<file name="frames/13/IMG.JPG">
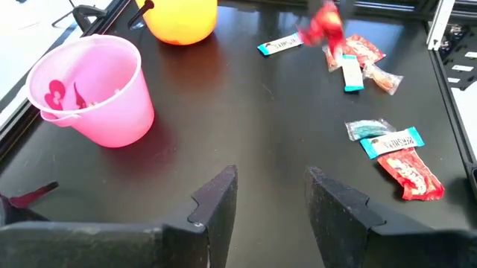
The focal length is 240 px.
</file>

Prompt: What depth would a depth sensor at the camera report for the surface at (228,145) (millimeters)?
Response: 391 millimeters from the camera.

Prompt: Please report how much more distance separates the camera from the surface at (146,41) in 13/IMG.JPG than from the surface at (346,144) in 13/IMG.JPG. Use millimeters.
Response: The gap is 138 millimeters.

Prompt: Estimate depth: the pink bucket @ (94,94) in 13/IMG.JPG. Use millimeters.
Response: It's about 407 millimeters away.

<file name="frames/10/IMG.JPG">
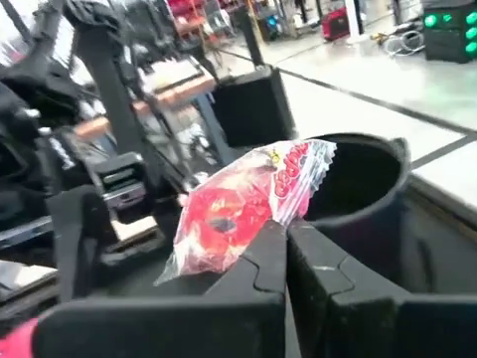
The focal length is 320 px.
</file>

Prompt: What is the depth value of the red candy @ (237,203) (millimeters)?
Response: It's about 121 millimeters away.

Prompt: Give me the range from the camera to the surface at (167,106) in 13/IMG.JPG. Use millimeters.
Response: Looks like 434 millimeters.

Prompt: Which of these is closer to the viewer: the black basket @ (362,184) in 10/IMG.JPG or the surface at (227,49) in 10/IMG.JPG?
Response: I'd say the black basket @ (362,184) in 10/IMG.JPG.

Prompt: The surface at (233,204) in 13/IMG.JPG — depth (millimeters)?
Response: About 92 millimeters from the camera.

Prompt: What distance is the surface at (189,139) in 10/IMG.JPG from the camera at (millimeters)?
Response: Its depth is about 2925 millimeters.

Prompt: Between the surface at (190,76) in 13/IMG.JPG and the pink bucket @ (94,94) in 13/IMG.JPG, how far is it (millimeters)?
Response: Close to 172 millimeters.

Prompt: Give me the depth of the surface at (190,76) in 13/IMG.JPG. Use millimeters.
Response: About 473 millimeters.

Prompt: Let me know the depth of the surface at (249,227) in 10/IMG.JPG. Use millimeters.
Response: The depth is 116 millimeters.

